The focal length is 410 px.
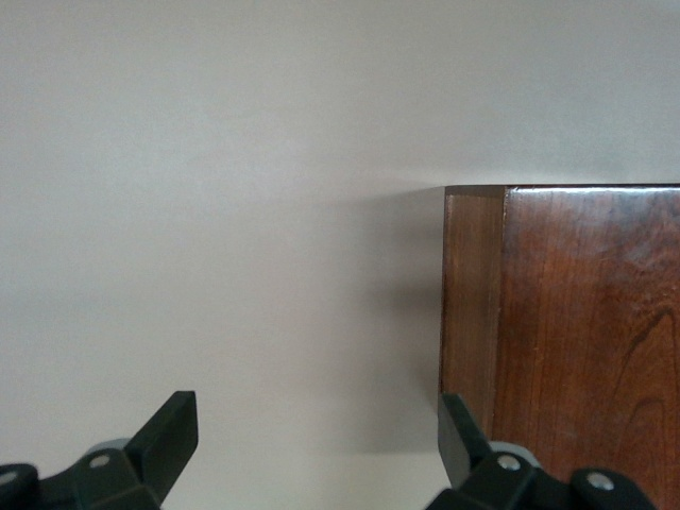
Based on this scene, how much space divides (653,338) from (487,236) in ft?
0.594

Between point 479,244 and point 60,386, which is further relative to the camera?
point 60,386

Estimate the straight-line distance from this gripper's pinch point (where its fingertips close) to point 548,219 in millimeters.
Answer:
299

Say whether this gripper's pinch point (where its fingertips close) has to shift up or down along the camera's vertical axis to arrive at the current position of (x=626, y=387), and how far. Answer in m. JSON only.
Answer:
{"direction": "down", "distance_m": 0.061}

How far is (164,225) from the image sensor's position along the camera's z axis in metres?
0.581

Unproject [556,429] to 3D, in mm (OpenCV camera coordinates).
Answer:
(209, 167, 401)

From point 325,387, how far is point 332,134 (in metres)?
0.368

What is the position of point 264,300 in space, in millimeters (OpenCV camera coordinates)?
(-115, 59, 598)

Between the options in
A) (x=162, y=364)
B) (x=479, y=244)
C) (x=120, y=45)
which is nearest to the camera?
(x=479, y=244)

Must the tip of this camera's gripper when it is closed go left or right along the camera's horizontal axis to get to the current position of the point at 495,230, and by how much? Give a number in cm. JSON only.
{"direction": "right", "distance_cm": 15.4}

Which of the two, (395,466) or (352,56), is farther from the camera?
(395,466)

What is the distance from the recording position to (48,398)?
61.9 centimetres

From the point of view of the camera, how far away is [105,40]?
54.2 cm

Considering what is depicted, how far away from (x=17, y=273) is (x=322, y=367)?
0.462m

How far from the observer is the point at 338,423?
0.628 metres

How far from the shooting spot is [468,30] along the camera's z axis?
21.36 inches

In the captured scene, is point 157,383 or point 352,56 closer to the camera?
point 352,56

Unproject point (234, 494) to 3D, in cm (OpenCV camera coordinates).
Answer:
(-17.2, 37.2, 64.6)

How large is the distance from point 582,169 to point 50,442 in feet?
2.914

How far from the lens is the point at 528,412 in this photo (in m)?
0.397

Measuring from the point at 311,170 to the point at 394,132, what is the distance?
125 millimetres

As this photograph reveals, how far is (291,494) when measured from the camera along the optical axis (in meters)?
0.647

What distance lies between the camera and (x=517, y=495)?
0.093 meters

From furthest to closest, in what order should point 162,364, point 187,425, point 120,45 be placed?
point 162,364 > point 120,45 > point 187,425

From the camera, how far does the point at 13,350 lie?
1.992ft

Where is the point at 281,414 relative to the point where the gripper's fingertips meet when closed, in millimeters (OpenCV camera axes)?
(-85, 174, 462)

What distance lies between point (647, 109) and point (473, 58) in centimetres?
25.1
